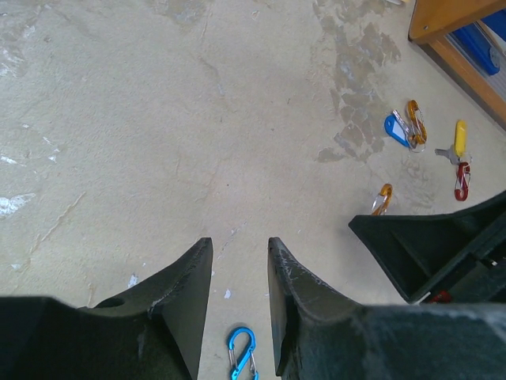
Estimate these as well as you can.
the orange carabiner near (382,206) sideways correction - right 14.1 cm
